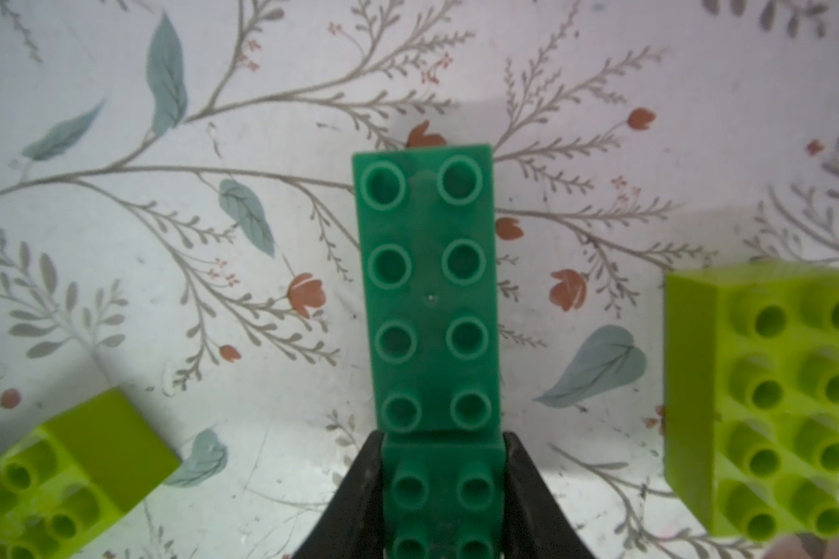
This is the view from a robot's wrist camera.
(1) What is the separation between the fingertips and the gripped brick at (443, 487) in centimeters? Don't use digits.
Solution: two centimetres
